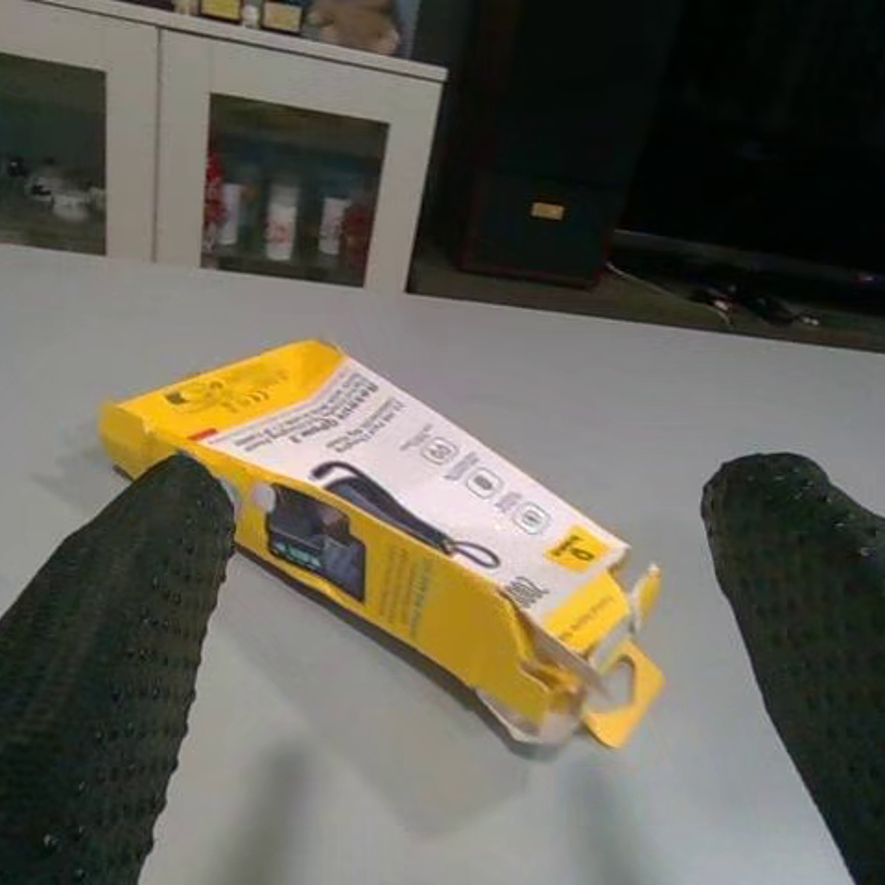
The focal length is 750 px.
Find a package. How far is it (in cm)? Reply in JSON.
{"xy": [480, 533], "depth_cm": 26.9}
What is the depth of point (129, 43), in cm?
90.5
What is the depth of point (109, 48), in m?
0.90
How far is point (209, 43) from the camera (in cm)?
92.0
